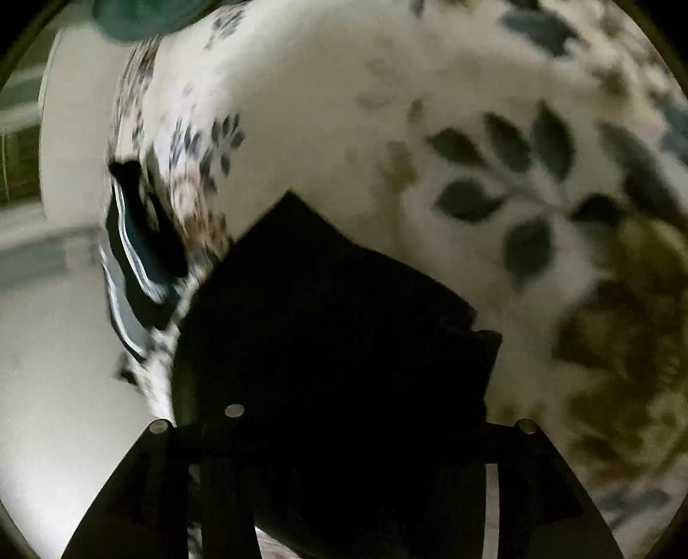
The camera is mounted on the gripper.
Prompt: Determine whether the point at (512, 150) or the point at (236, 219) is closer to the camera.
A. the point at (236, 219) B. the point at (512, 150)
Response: B

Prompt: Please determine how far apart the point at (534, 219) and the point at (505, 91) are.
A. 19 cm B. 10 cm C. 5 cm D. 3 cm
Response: C

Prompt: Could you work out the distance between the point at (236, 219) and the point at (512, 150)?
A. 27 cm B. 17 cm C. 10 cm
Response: B

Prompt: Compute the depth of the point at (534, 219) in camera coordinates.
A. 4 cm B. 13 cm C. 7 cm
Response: C

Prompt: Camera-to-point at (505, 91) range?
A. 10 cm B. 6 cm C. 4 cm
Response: B

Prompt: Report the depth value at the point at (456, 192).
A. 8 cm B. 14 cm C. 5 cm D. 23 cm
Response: A

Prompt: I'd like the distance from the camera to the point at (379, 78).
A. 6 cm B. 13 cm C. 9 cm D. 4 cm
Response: C

